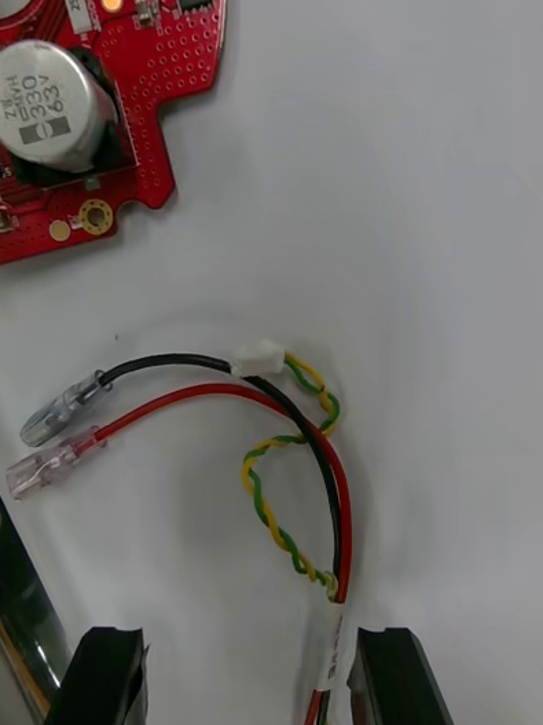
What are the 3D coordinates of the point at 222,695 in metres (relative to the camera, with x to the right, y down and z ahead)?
(-0.012, 0.079, 0.125)

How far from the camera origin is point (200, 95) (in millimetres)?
93

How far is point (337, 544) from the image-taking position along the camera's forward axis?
0.107 m

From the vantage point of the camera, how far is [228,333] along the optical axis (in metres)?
0.103

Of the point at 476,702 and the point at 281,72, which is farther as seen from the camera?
the point at 476,702

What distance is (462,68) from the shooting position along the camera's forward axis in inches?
3.46

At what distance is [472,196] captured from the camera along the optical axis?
3.64 inches

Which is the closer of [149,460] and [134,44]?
[134,44]

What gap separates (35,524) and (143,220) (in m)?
0.072

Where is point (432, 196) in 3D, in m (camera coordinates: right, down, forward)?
(0.027, -0.028, 0.093)

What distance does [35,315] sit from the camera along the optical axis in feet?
0.349

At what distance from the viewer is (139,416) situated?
10.7 centimetres

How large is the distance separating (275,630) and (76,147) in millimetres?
104

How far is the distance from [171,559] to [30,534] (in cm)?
3.3

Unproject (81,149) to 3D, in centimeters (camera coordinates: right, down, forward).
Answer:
(-2.7, -3.1, 7.8)

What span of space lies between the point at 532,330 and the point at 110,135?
7.8cm

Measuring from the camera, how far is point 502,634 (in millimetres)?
113

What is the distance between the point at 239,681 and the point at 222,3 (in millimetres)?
137

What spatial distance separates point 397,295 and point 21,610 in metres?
0.108

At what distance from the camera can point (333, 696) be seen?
0.121 meters

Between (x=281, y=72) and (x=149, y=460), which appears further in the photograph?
(x=149, y=460)
